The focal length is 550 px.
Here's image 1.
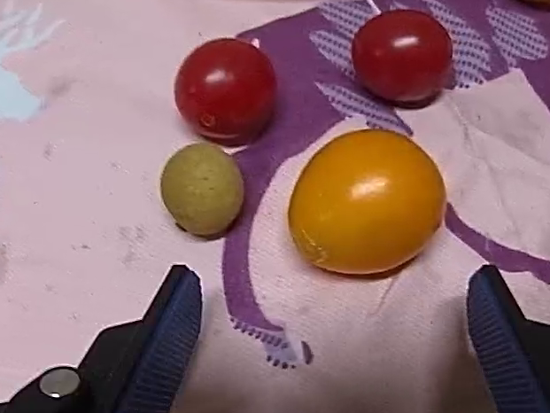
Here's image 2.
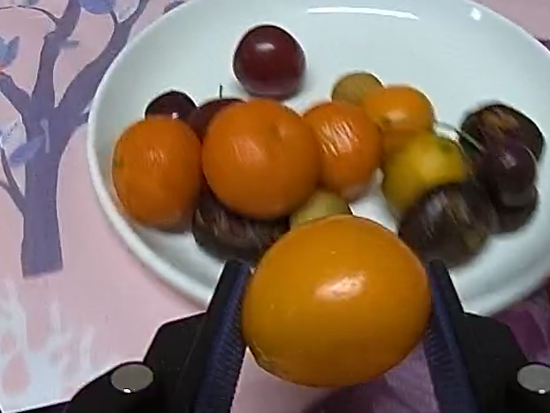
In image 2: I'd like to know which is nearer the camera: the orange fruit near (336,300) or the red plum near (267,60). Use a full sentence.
Between the orange fruit near (336,300) and the red plum near (267,60), the one closer to the camera is the orange fruit.
